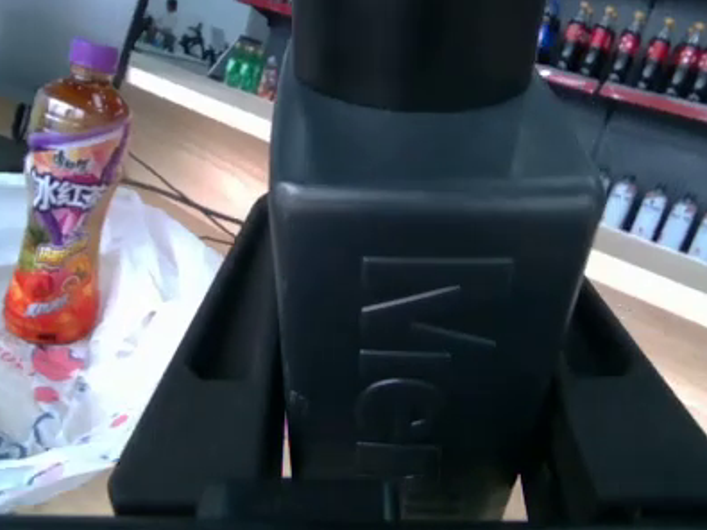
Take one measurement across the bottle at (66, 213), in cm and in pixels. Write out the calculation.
Actual size ≈ 21.6 cm
Opposite edges: (48, 343), (91, 42)
Size in the image = √((91 - 48)² + (343 - 42)²) = 304 px
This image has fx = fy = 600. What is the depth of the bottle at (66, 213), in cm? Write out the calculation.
Depth = focal length · actual size / size in the image = 600 · 21.6 / 304 = 42.6 cm
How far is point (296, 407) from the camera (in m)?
0.08
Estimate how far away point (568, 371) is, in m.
0.08
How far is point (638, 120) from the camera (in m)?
1.85
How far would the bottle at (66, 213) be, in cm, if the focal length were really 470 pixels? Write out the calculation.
Depth = focal length · actual size / size in the image = 470 · 21.6 / 304 = 33.4 cm
